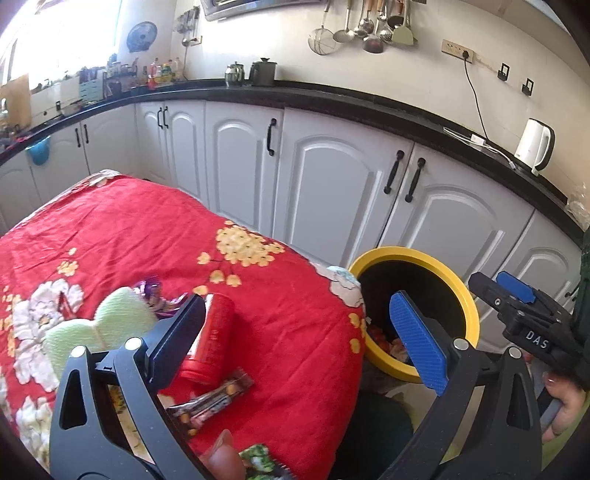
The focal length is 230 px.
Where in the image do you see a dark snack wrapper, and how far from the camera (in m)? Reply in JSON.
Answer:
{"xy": [210, 403], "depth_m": 0.133}

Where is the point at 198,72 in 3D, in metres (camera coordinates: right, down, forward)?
(-0.740, -1.252, 1.311)

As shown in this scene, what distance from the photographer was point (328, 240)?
0.77 meters

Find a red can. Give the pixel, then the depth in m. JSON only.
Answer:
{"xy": [211, 340], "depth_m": 0.169}

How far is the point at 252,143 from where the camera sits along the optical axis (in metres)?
0.74

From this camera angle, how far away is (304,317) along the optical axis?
0.23 metres

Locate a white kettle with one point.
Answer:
[535, 146]

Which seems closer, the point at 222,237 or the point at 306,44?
the point at 222,237

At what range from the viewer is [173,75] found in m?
1.30

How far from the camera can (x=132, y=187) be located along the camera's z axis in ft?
1.21

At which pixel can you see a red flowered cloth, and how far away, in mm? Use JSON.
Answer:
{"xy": [121, 236], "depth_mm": 269}

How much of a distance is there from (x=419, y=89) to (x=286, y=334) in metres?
1.10

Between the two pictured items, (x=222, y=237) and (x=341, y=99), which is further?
(x=341, y=99)

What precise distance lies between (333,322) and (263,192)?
673 millimetres

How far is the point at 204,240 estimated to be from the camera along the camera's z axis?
28.7 centimetres

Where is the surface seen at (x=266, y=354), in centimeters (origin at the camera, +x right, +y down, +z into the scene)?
(-2.6, 11.1, 19.0)

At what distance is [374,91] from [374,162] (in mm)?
621

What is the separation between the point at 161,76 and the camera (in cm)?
121.0

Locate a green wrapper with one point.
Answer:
[258, 458]

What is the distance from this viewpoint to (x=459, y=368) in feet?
0.17

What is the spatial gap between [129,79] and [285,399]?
7.125 feet

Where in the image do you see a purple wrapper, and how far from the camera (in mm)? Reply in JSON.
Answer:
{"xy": [154, 295], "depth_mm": 188}

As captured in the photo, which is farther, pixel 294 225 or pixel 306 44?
pixel 306 44
